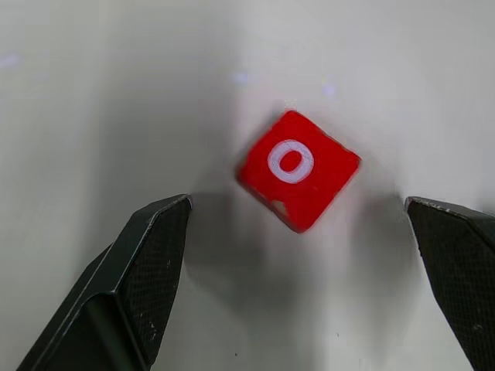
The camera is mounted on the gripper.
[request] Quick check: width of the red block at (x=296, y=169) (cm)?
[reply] Roughly 3.1 cm.
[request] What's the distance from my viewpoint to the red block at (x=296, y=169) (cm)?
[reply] Estimated at 9.9 cm.
